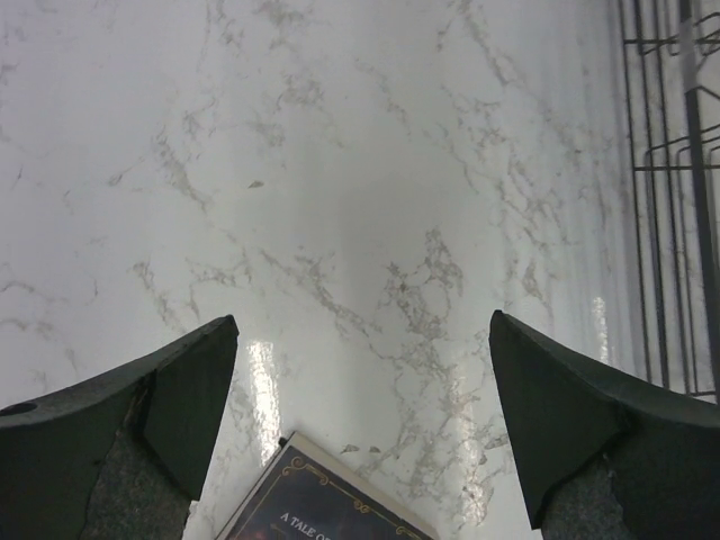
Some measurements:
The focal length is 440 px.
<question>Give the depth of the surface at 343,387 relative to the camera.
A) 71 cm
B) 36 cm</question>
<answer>B) 36 cm</answer>
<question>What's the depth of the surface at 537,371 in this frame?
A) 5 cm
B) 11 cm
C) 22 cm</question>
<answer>B) 11 cm</answer>
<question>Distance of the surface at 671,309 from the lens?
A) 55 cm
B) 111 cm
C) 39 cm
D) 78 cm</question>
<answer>C) 39 cm</answer>
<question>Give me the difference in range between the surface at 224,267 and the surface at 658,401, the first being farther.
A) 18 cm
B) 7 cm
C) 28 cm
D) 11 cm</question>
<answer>C) 28 cm</answer>
